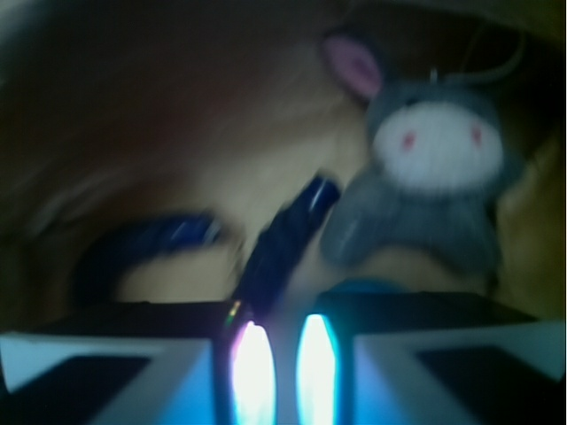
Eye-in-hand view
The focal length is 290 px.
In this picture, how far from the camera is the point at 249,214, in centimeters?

12.2

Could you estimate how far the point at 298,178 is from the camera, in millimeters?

117

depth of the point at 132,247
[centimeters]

11.4

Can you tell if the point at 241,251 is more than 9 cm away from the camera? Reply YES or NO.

YES

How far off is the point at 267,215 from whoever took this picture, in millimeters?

121

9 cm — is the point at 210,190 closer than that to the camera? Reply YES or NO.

NO

